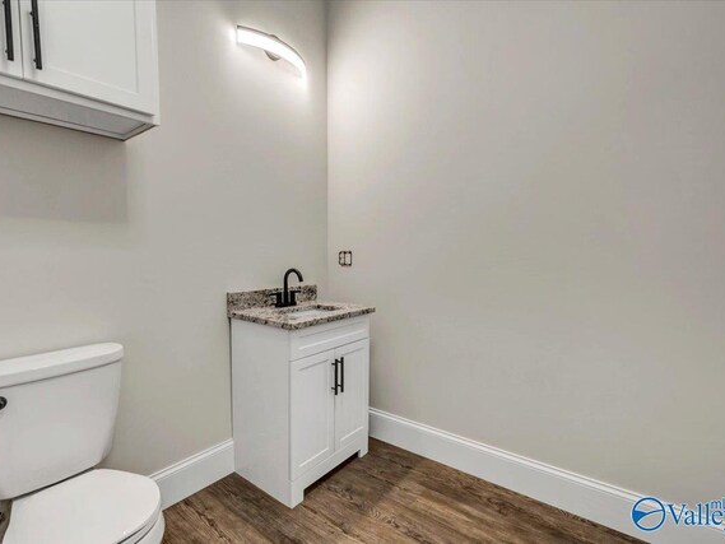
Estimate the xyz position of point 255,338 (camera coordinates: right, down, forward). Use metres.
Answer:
(-0.54, 0.33, 1.84)

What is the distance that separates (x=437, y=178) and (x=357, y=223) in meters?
0.62

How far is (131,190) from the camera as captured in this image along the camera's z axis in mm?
1577

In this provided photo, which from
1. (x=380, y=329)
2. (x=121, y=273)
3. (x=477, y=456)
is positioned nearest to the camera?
(x=121, y=273)

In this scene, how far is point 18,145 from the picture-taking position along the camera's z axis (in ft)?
4.20

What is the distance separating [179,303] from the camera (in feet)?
5.74

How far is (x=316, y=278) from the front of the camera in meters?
2.54

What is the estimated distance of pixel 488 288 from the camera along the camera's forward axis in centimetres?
195

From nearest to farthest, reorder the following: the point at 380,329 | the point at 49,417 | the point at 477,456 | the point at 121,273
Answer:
the point at 49,417 → the point at 121,273 → the point at 477,456 → the point at 380,329

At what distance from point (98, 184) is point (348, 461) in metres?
1.87

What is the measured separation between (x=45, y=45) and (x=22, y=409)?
1128 millimetres

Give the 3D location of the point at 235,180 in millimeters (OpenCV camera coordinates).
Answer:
(-690, -495, 1974)

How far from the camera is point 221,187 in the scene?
191 cm

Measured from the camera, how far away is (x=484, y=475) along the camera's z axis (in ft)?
6.46

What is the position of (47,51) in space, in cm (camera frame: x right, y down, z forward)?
(-94, -66, 108)

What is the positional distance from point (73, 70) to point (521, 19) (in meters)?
1.89

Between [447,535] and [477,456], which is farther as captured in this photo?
[477,456]

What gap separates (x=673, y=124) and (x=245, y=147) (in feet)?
6.43

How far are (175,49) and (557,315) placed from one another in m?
2.19

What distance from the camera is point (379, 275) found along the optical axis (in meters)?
2.37

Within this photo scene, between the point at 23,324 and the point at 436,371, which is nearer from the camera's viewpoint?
the point at 23,324

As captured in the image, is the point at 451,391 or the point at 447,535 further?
the point at 451,391

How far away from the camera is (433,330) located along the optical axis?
84.7 inches
